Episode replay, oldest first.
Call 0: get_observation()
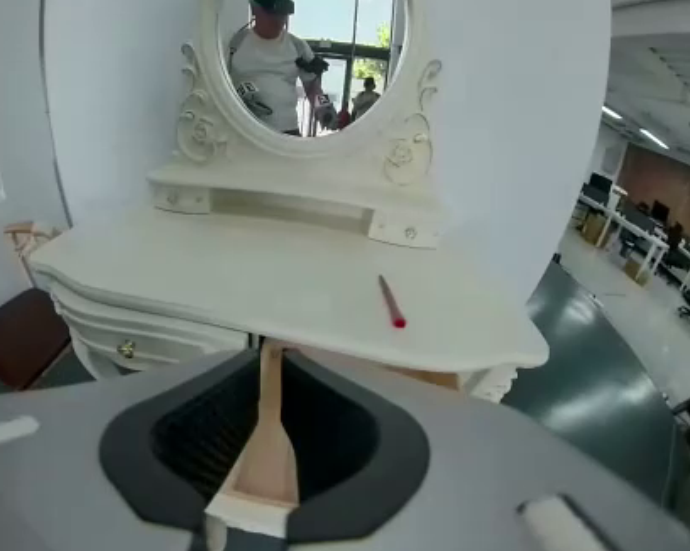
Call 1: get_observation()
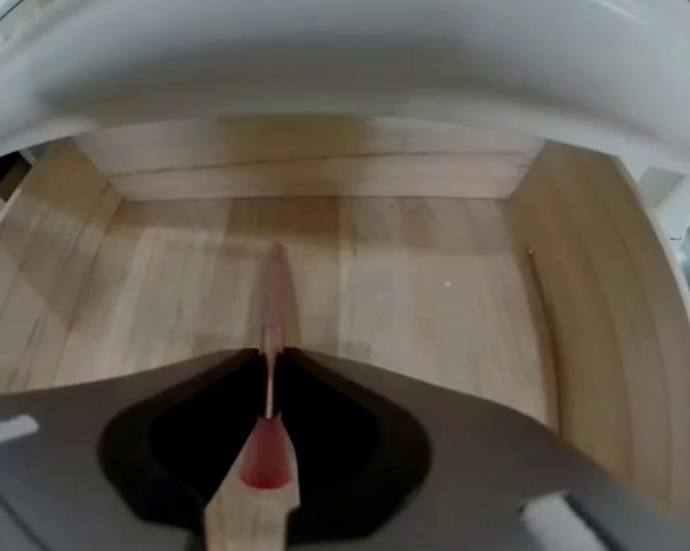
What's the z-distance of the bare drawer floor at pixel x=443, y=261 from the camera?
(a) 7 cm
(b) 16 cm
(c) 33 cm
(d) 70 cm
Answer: b
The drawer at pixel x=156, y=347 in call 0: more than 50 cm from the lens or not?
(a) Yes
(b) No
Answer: b
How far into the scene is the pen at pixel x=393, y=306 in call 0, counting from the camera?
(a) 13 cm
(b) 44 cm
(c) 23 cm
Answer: b
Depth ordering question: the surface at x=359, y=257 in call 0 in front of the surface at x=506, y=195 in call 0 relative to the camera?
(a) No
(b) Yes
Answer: b
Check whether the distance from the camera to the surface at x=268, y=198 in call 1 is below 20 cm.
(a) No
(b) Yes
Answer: b
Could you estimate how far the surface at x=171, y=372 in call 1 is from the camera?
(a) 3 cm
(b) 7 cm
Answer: b
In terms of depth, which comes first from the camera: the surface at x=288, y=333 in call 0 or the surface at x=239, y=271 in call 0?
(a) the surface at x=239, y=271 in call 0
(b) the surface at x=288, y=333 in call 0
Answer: b
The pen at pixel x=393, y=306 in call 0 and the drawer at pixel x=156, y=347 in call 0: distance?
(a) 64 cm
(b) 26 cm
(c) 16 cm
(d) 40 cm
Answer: d
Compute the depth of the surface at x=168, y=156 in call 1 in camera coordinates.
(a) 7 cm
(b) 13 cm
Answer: b
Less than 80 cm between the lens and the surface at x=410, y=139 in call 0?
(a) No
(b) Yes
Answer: b
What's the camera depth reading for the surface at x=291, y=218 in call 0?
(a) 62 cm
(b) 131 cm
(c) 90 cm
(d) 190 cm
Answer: a
